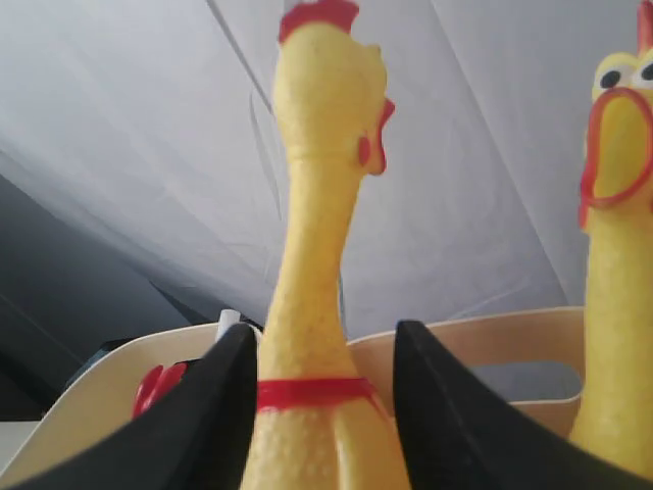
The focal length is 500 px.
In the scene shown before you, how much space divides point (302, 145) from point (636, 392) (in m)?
0.131

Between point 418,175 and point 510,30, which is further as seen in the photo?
point 418,175

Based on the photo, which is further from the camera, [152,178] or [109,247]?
[109,247]

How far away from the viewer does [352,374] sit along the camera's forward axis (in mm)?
166

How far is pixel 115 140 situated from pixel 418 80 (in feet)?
1.003

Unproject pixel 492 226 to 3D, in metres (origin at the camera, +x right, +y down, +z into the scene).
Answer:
(0.132, 0.002, 0.397)

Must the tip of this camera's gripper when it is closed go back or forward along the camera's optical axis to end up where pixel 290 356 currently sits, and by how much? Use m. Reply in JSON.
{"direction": "forward", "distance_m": 0.041}

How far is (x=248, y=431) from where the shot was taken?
107 millimetres

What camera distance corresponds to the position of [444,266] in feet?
1.456

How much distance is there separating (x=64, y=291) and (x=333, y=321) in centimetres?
99.1

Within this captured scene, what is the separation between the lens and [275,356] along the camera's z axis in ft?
0.536

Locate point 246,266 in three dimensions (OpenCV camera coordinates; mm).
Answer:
(-86, 47, 550)

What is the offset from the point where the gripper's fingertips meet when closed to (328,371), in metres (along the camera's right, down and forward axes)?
(0.002, 0.015, 0.041)

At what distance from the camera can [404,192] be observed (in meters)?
0.406

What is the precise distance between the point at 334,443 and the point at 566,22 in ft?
0.860

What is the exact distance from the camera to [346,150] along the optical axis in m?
0.186

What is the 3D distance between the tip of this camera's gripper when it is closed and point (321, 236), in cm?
6.3

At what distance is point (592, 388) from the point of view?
6.17 inches

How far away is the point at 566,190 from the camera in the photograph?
1.164ft

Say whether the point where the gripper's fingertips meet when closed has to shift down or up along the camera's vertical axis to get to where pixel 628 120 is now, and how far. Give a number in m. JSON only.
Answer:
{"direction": "up", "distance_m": 0.061}

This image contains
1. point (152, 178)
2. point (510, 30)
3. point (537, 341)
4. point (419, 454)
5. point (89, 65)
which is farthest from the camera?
point (152, 178)

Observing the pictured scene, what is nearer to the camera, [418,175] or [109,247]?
[418,175]

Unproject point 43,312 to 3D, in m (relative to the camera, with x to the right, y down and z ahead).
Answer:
(-0.621, 0.196, 1.120)

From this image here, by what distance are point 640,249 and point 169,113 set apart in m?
0.383

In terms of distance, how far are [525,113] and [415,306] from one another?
0.742ft

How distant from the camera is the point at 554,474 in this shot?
61 millimetres

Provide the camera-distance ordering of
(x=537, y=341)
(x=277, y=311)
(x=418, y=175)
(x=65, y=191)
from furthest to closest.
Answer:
(x=65, y=191)
(x=418, y=175)
(x=537, y=341)
(x=277, y=311)
